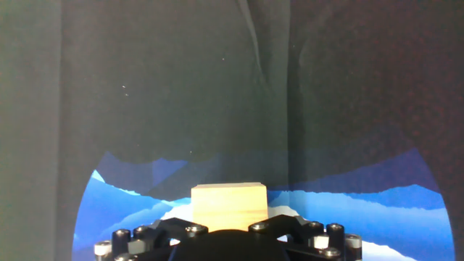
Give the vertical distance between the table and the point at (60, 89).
about 0.0 centimetres

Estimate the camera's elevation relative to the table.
about 32.9 centimetres

